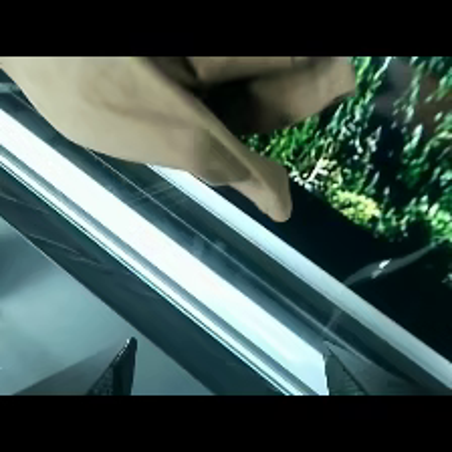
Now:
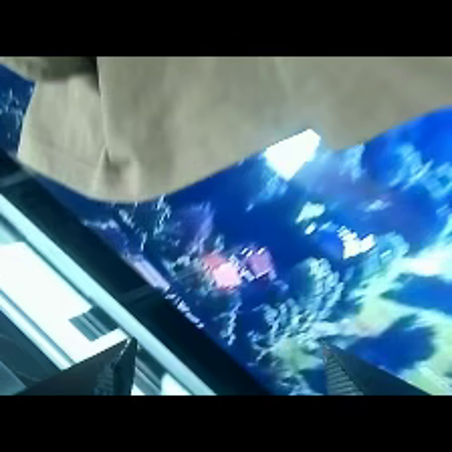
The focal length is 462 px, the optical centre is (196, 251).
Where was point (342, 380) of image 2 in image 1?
on the gripper
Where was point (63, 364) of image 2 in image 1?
[89, 227]
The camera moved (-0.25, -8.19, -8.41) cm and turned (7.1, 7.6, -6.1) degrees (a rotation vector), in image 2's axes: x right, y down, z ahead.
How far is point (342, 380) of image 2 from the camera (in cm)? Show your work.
In image 1: it moves with the camera, so can't triangulate
Depth by eye ~ 16.6 cm
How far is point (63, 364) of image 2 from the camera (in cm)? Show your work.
In image 1: (89, 227)
Lens distortion: small
Without the rotation = (89, 227) rotated by (-7.1, -7.6, 6.1) degrees = (22, 269)
Parallax in y = 269 - 364 = -95 px
Pixels from centre = 269 - 251 = 18 px
Depth = (focal length * move down - pixels from centre * move ahead) / parallax = (462 * (-8.19) - 18 * (-8.41)) / (-95) = (-3783.78 - (-151.38)) / (-95) = -3632.4 / (-95) = 38.2 cm
